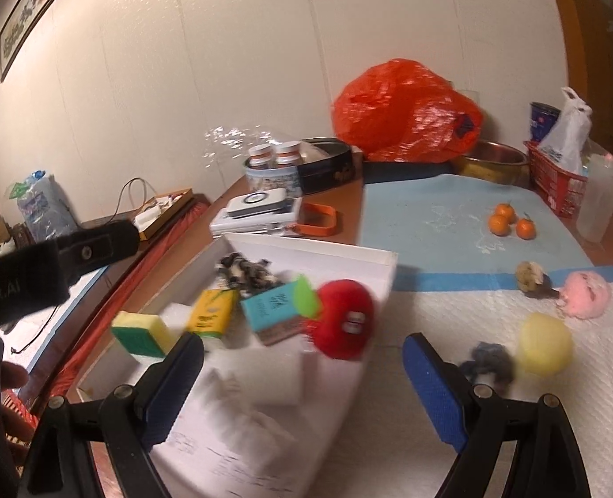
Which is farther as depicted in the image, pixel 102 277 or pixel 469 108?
pixel 102 277

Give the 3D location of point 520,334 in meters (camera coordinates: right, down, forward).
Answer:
(0.204, 0.079, 0.190)

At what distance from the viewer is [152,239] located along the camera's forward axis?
694mm

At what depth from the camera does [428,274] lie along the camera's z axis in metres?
0.309

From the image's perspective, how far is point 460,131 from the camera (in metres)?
0.413

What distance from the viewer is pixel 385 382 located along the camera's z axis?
209mm

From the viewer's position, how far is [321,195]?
0.544 m

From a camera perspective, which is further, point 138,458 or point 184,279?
point 184,279

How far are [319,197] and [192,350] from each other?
0.467 m

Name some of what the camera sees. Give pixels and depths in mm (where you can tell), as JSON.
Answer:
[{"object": "red plastic bag", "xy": [403, 109], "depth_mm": 450}, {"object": "yellow ball", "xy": [544, 343]}, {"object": "pink plush", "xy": [586, 295]}, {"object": "small beige-and-dark toy", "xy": [533, 277], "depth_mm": 239}, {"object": "dark grey knitted scrap", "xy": [489, 363], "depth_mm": 177}]

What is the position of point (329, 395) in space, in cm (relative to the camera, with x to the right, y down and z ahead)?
(2.0, 12.4, 20.7)

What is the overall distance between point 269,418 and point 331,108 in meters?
0.730

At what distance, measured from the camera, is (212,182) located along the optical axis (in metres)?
0.896

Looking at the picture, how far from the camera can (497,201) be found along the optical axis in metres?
0.420

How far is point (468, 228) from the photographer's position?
37.1 centimetres

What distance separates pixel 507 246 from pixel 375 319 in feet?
0.880

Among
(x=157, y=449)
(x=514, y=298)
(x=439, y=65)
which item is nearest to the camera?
(x=157, y=449)

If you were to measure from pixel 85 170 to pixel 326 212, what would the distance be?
1255 millimetres
